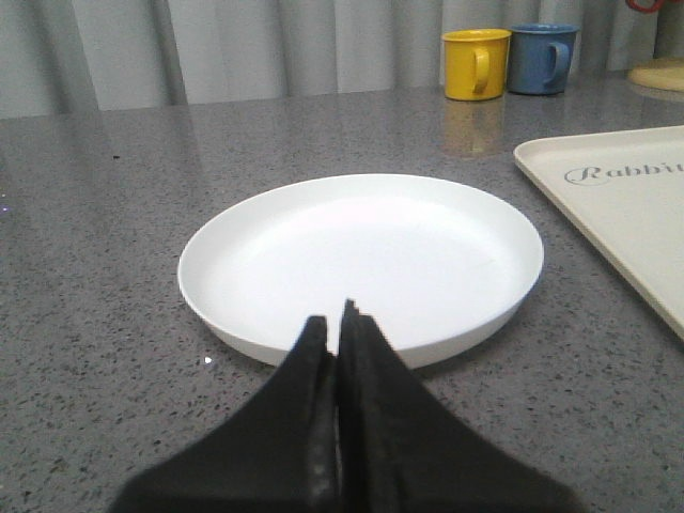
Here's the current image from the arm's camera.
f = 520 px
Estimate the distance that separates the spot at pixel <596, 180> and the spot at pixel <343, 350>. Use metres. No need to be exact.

It comes to 0.32 m.

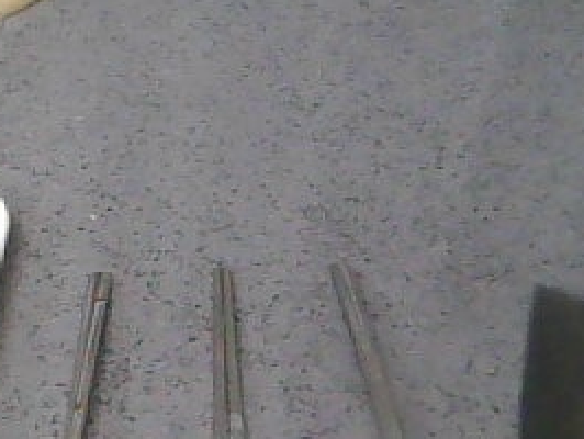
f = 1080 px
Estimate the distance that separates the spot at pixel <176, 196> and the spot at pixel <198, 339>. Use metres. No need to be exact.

It comes to 0.08 m.

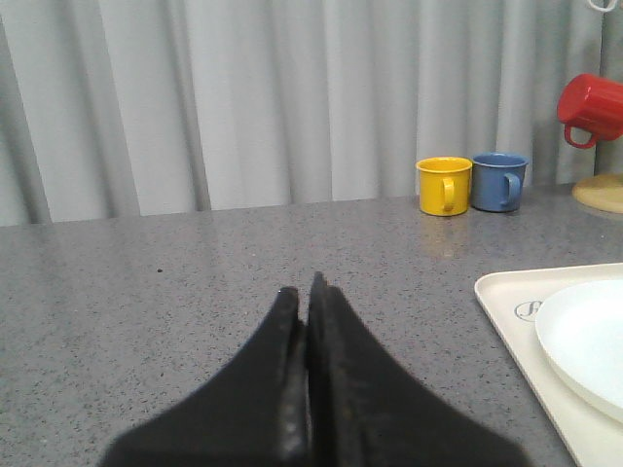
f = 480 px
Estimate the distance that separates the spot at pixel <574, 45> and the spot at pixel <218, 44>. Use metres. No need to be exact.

It comes to 0.51 m.

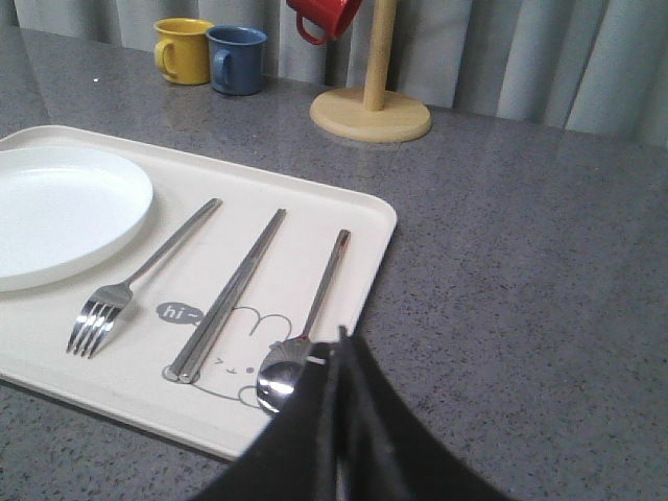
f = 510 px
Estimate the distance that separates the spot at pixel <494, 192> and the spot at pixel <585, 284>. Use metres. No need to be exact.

It comes to 0.14 m.

